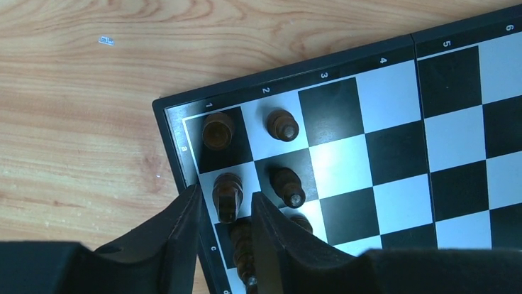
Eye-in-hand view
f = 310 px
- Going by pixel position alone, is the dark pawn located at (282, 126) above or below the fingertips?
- above
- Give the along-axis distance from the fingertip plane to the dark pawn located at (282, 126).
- 2.2 cm
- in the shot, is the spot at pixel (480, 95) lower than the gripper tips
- no
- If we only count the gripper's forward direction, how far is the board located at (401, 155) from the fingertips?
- 3.1 cm
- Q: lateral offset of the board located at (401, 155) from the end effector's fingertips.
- 9.9 cm right
